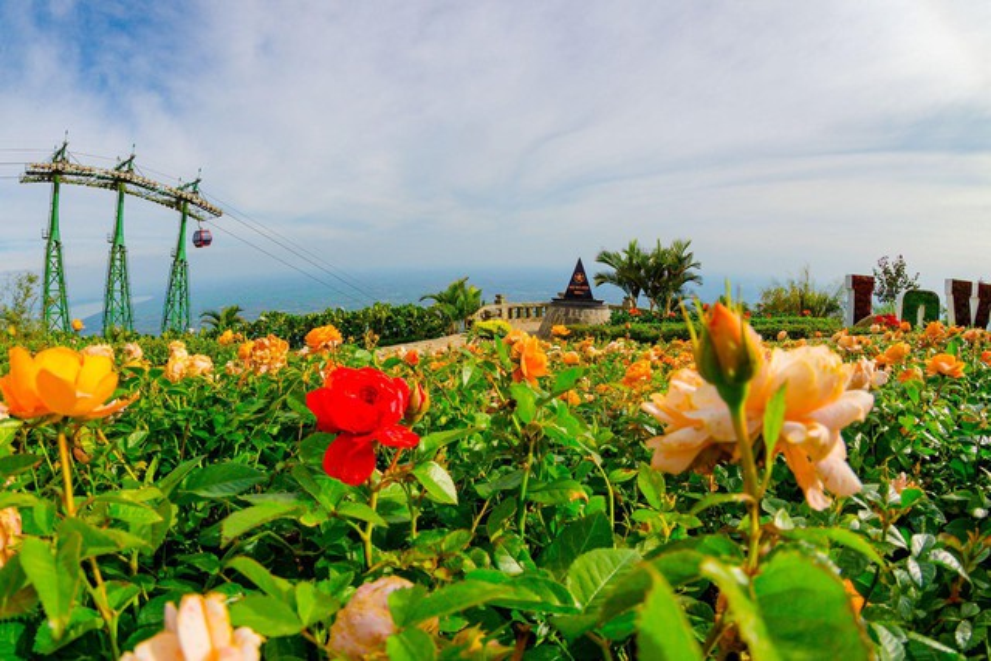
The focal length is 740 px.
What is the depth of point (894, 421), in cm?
53.8
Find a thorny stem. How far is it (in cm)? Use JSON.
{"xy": [748, 483], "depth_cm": 39.1}
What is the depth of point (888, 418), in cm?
54.2
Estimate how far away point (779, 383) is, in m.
0.40
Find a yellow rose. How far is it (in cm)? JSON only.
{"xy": [816, 418], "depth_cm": 39.8}
